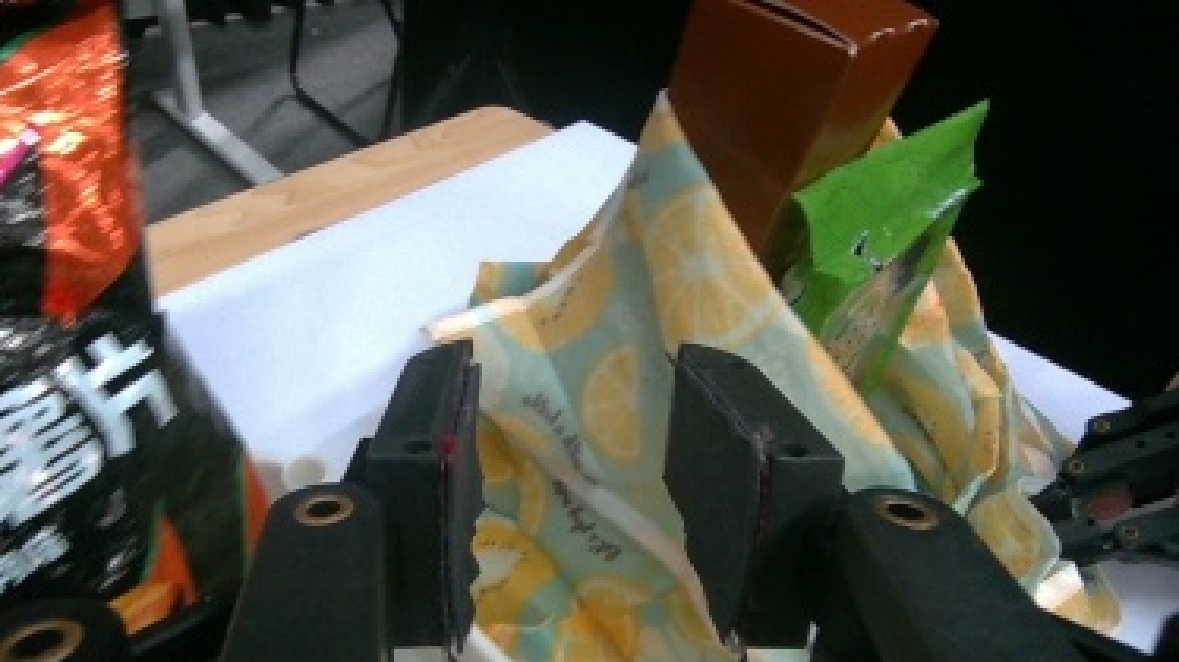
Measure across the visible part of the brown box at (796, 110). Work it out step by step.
Physical size ≈ 6.3 cm
Edge pixels: (681, 44), (864, 149)
Size in pixels = √((864 − 681)² + (149 − 44)²) = 211 px
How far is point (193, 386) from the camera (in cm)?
16.3
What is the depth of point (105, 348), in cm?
14.2
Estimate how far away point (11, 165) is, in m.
0.13
